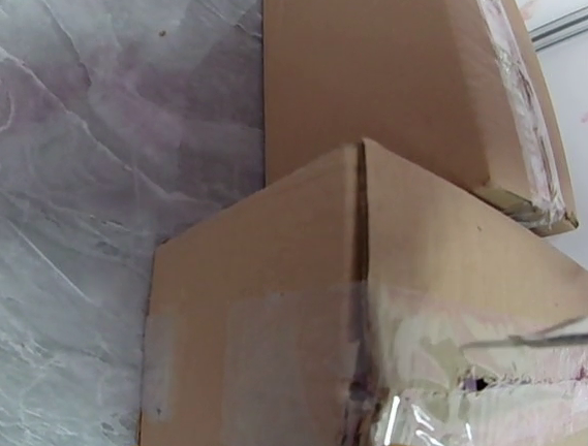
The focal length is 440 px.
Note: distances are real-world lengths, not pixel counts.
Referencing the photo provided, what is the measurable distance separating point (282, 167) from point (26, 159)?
156 mm

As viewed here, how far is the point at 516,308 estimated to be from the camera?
5.97 inches

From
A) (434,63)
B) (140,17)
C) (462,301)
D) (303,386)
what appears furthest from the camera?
(140,17)

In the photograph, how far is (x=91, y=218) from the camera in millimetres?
220

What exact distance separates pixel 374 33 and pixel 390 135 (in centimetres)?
6.5

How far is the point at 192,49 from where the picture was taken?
0.282m

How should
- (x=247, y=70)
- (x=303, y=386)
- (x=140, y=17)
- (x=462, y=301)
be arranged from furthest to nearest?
1. (x=247, y=70)
2. (x=140, y=17)
3. (x=462, y=301)
4. (x=303, y=386)

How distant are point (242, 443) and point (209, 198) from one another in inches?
6.69

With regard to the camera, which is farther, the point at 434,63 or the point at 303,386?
the point at 434,63

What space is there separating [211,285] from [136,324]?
0.084 meters

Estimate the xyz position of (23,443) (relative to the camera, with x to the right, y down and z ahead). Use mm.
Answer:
(-139, 112, 168)

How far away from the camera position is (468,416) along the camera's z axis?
0.390 ft

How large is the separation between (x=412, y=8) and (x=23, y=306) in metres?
0.251

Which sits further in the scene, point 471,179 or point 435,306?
point 471,179

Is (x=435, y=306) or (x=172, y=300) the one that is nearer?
(x=435, y=306)

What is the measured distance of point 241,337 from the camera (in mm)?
139

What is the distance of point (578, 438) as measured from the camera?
0.182 metres

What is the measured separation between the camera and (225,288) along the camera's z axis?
0.156m

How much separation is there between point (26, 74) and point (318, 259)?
0.213 meters

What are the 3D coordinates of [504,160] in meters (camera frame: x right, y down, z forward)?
(0.089, -0.027, 0.166)

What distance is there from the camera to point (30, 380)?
181 mm

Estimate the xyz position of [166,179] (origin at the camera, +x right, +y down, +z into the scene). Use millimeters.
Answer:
(-75, -27, 252)

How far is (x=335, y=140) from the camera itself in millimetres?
233
